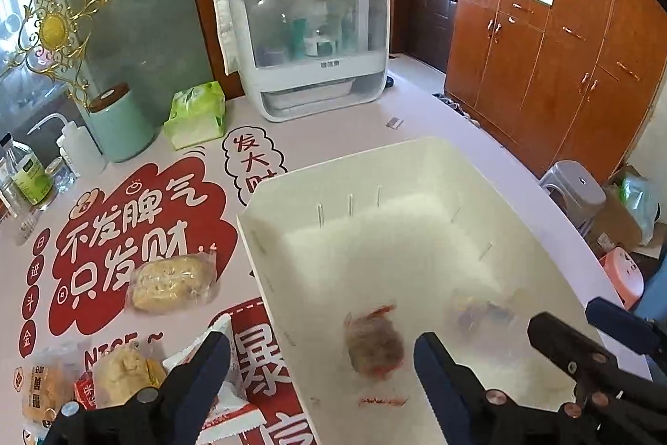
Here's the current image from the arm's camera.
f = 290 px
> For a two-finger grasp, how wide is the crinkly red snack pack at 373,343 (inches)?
Something like 2.1 inches.
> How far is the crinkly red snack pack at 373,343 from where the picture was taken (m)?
Its depth is about 0.263 metres.
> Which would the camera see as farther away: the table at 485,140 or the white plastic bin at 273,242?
The table is further.
